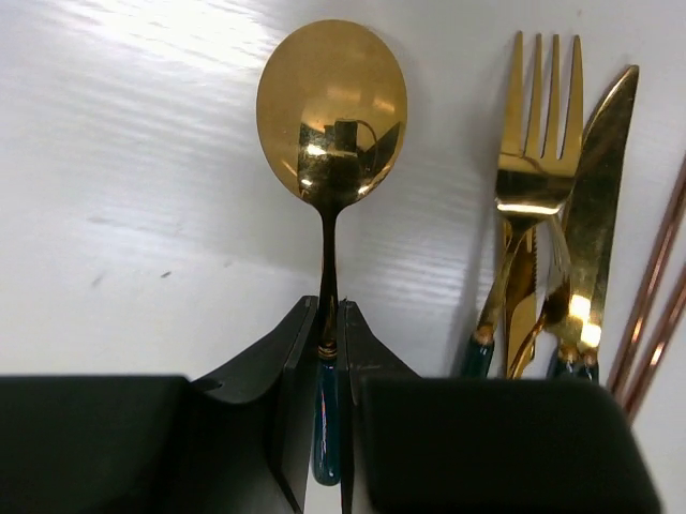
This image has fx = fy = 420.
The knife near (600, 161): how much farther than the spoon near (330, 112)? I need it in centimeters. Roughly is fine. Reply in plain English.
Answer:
4 centimeters more distance.
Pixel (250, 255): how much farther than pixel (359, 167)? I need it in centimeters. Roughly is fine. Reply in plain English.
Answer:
4 centimeters more distance.
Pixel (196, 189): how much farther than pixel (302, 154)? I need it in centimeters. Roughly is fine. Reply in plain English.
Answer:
3 centimeters more distance.
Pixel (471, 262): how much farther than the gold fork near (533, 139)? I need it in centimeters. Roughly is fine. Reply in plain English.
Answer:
3 centimeters more distance.
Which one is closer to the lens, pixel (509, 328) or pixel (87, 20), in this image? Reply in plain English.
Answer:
The closer one is pixel (87, 20).
